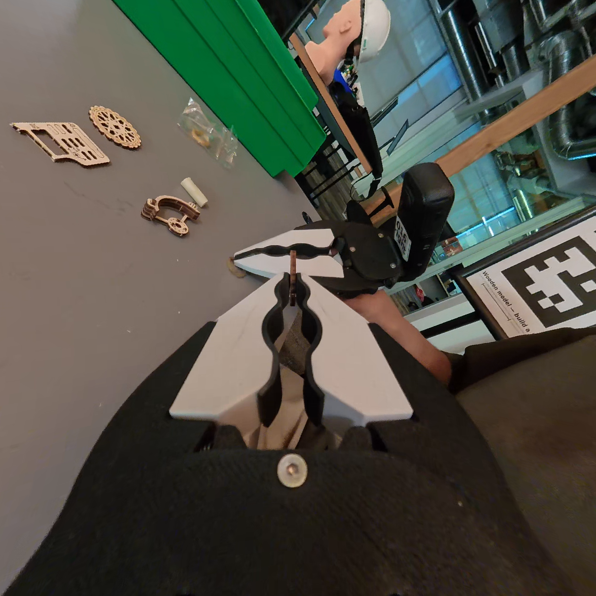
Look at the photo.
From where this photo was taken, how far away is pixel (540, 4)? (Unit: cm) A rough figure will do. The camera is 268cm from pixel (540, 4).
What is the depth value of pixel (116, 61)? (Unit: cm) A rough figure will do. 23cm or so.
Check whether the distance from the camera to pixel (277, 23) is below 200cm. No
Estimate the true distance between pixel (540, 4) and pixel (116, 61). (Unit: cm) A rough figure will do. Roughly 465cm.
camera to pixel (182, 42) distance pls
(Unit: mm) Somewhere near 287mm.
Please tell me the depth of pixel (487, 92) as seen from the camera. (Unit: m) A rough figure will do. Around 4.65m.
